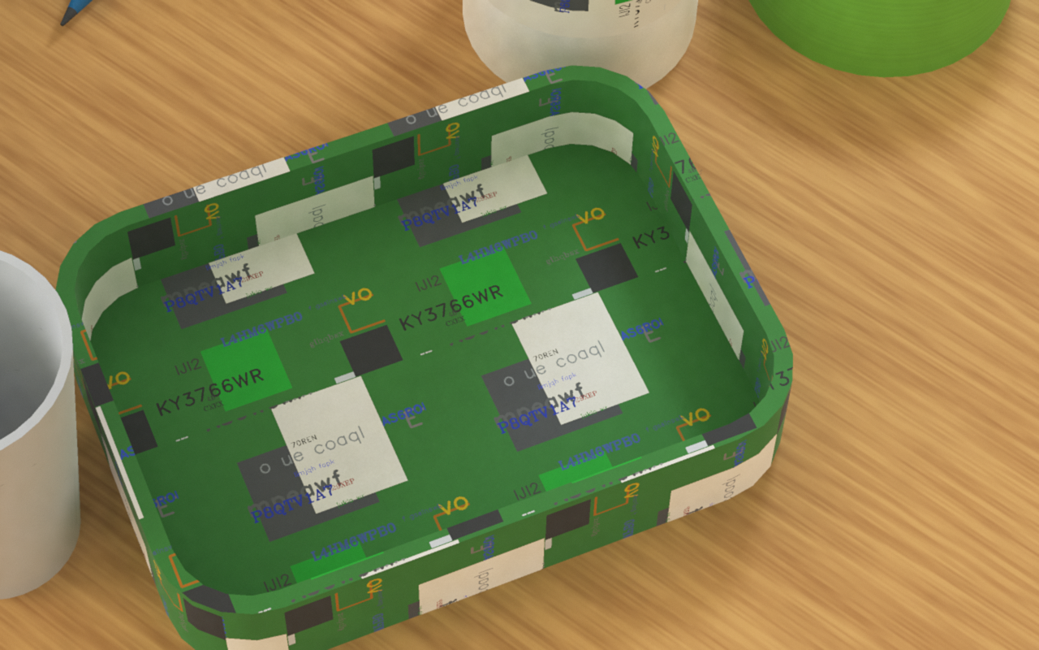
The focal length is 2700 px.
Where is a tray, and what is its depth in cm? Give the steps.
Position in the image: (422, 361)
Opposite edges: (112, 472), (734, 239)
Span in the image = √((734 - 112)² + (472 - 239)²) = 664 px
Physical span ≈ 22.2 cm
Depth = focal length × physical span / span in the image = 2700 × 22.2 / 664 = 90.3 cm
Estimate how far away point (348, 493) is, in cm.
90.8
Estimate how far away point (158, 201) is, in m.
0.92
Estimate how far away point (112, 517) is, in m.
0.91
